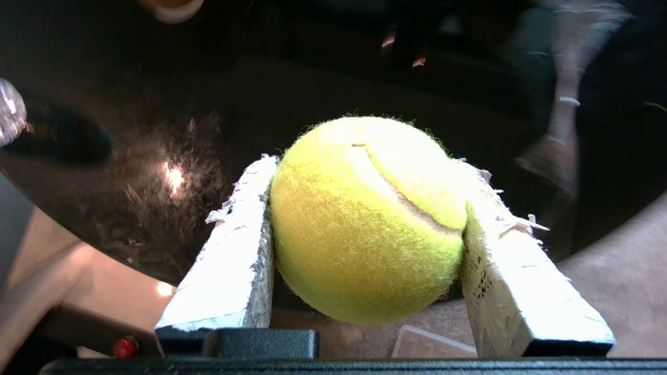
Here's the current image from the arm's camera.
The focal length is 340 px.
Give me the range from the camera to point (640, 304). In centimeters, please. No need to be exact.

69

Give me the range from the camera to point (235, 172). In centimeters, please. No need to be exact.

32

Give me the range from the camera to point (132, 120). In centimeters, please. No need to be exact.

33

